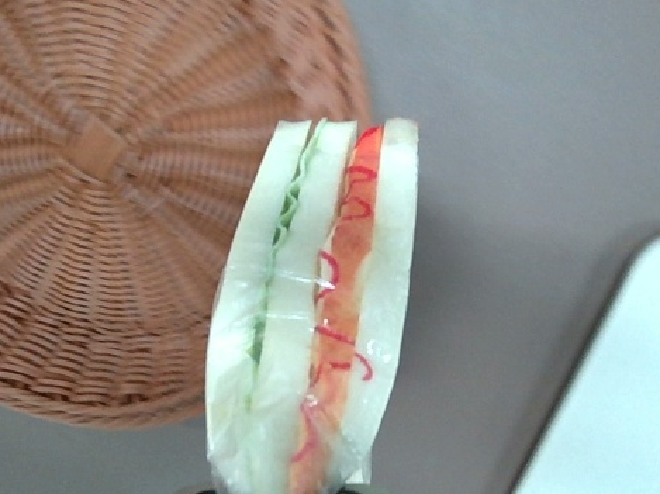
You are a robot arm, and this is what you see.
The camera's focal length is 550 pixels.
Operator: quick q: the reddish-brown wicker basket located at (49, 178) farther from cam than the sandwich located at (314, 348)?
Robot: yes
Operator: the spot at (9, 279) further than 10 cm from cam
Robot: yes
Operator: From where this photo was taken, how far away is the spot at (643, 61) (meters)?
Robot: I'd say 0.285 m.
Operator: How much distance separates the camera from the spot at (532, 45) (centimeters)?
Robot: 28.8 cm.
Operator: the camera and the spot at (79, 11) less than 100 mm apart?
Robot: no
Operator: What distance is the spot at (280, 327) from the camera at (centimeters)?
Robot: Depth: 14.1 cm.
